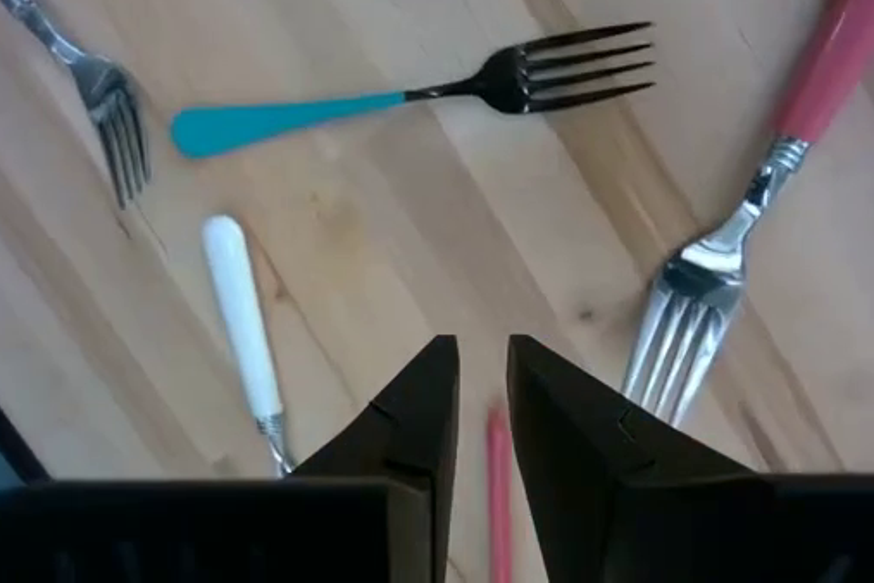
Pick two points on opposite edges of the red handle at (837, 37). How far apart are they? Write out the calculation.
Real size: about 1.6 cm
Endpoints: (819, 26), (871, 58)
Size in pixels = sqrt((871 - 819)^2 + (58 - 26)^2) = 61 px
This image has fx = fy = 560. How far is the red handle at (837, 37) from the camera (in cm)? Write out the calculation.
Distance from the camera = focal length * real size / size in pixels = 560 * 1.6 / 61 = 14.7 cm
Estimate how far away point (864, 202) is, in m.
0.165
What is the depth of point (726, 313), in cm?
18.0
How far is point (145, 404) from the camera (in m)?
0.259
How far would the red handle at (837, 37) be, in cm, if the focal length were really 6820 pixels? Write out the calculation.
Distance from the camera = focal length * real size / size in pixels = 6820 * 1.6 / 61 = 178.9 cm
